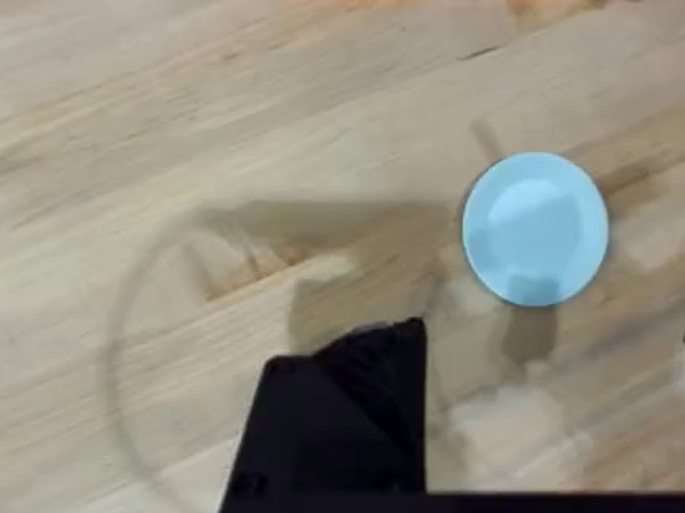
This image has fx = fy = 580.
Query: Give me the width of the sky-blue plate, please. Answer in mm. Just the number.
Result: 117
